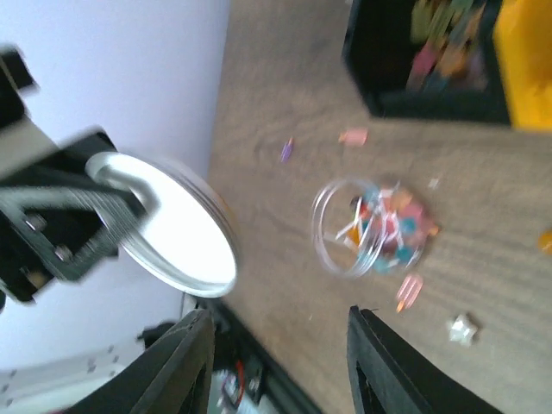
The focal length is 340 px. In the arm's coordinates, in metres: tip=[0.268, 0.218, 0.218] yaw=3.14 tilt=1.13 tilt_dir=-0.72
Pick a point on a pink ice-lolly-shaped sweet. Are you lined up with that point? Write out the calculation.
Pink ice-lolly-shaped sweet: at (410, 288)
Spot straight below the gripper: right of the image
Error right in the image ≈ -0.108 m
Error up in the image ≈ 0.005 m
Image right, in the arm's axes = (cos(yaw), sin(yaw)) = (cos(3.14), sin(3.14)) = (-1.000, 0.002)
Image up, in the arm's axes = (-sin(yaw), cos(yaw)) = (-0.002, -1.000)
Move = error right × image right + error up × image up = -0.108 × (-1.000, 0.002) + 0.005 × (-0.002, -1.000) = (0.108, -0.005) m
Goal = tip + move = (0.268, 0.218) + (0.108, -0.005) = (0.376, 0.213) m
Distance to move = √(0.108² + (-0.005)²) = 0.108 m
Lined up (within 0.02 m)? 0.108 ≥ 0.02, so no
